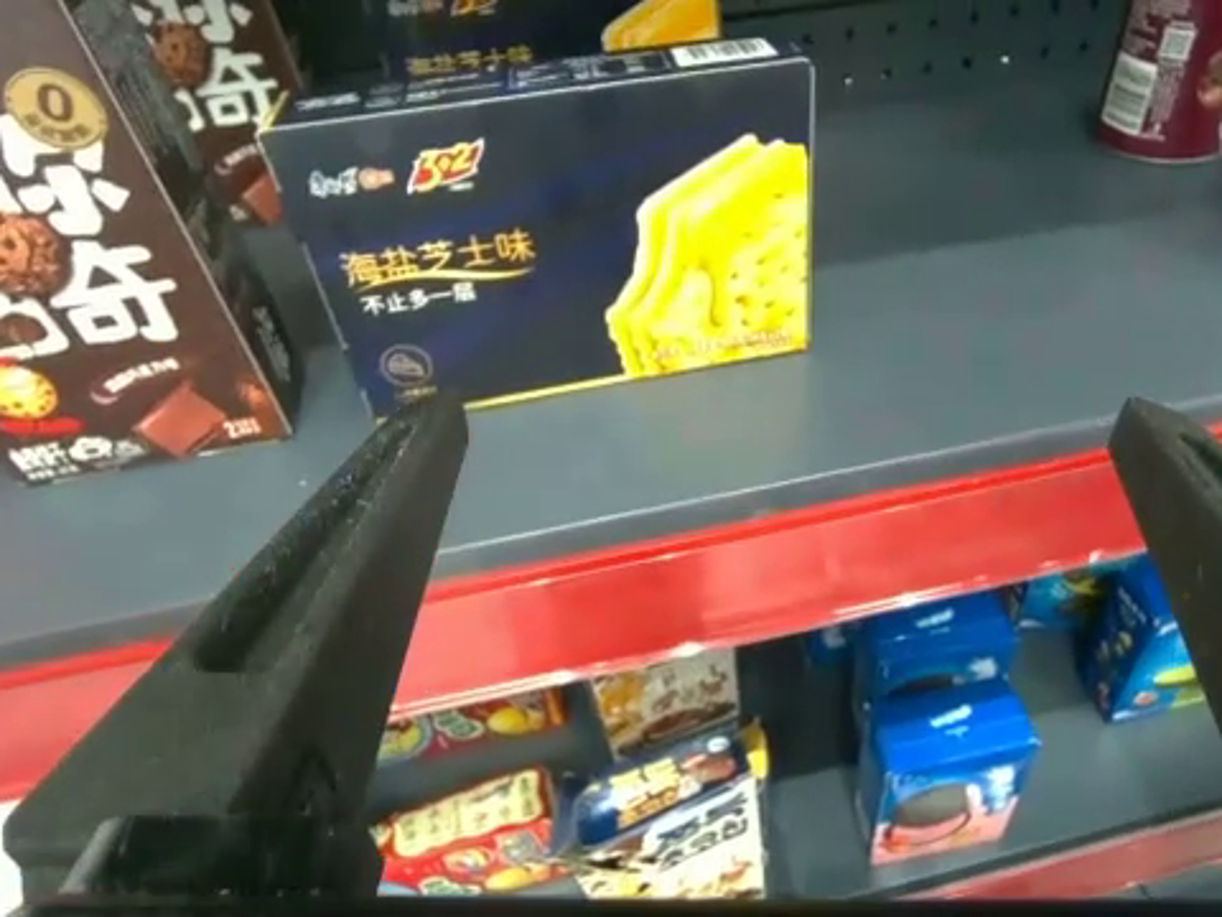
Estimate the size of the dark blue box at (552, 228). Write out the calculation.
True span ~ 15.5 cm
Edges: (317, 267), (812, 186)
Span in pixels = sqrt((812 - 317)**2 + (267 - 186)**2) = 502 px
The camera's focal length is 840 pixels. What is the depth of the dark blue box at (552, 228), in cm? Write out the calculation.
Distance = focal length * true span / span in pixels = 840 * 15.5 / 502 = 25.9 cm
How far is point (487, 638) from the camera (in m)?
0.252
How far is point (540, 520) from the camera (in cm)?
25.8
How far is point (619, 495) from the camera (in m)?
0.266
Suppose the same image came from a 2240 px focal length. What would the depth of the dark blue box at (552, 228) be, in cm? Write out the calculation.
Distance = focal length * true span / span in pixels = 2240 * 15.5 / 502 = 69.2 cm
